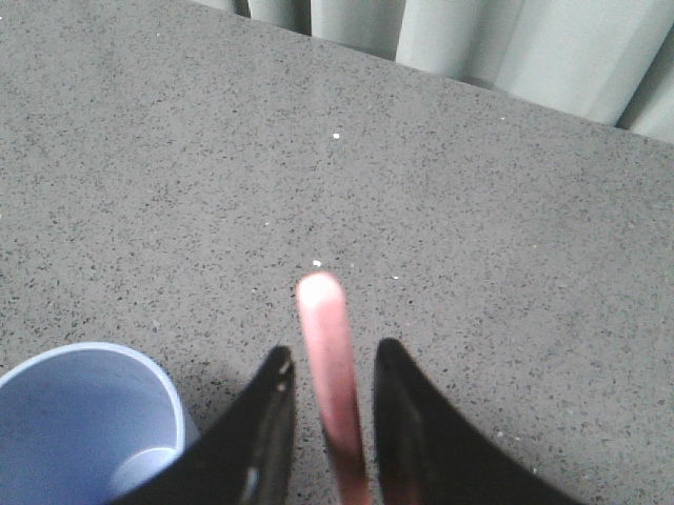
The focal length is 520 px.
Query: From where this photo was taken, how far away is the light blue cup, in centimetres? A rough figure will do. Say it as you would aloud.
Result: twenty-two centimetres
